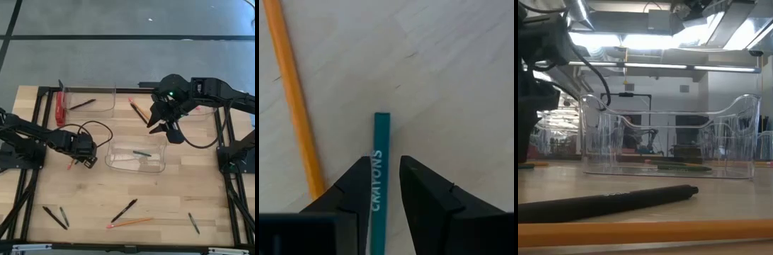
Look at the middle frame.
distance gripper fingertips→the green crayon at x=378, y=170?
roughly 0.7 cm
